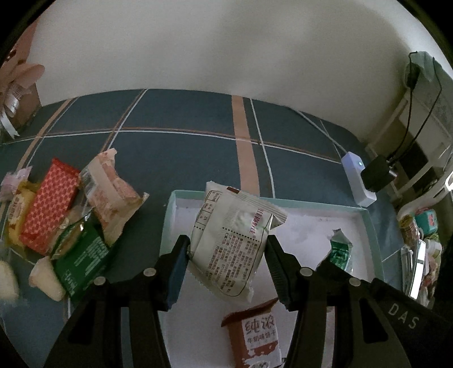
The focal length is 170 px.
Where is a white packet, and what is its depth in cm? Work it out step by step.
Pixel: (235, 221)
Opposite edges: (193, 228), (261, 257)
Span in pixels = sqrt((261 - 193)^2 + (257 - 228)^2) = 74 px
Actual span ≈ 4.9 cm
Depth = focal length * actual span / span in pixels = 170 * 4.9 / 74 = 11.3 cm
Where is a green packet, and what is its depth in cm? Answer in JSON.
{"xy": [339, 254], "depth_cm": 12.8}
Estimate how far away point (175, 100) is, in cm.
29.9
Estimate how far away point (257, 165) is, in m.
0.246
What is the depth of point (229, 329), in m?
0.118
